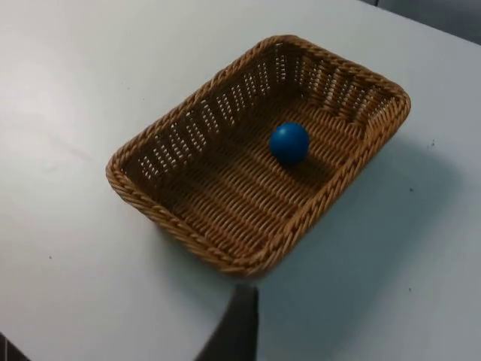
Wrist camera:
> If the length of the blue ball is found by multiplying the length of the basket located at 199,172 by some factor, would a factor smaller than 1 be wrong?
no
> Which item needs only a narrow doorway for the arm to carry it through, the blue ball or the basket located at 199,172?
the blue ball
